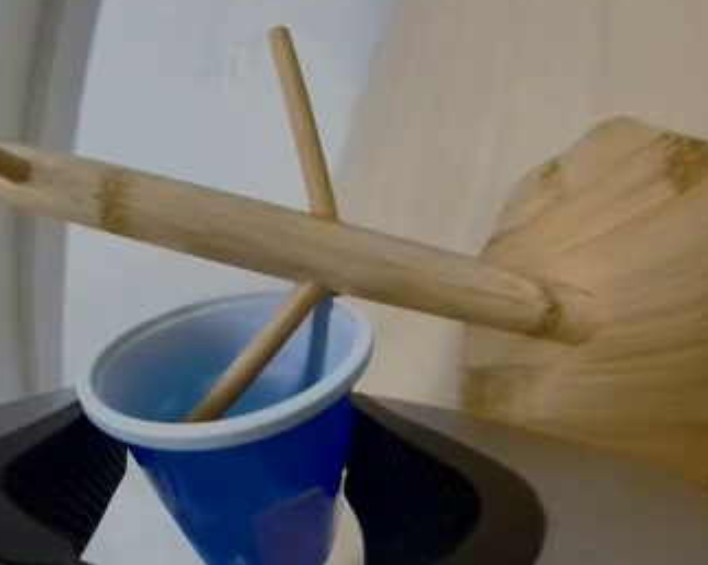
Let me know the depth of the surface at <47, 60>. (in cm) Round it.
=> 40 centimeters
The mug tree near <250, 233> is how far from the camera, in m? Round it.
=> 0.08 meters
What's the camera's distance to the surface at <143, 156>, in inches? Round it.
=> 22 inches
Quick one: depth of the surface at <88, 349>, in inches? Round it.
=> 28 inches
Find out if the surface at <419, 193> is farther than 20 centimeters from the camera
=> yes
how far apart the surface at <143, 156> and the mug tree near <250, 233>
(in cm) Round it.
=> 66 centimeters
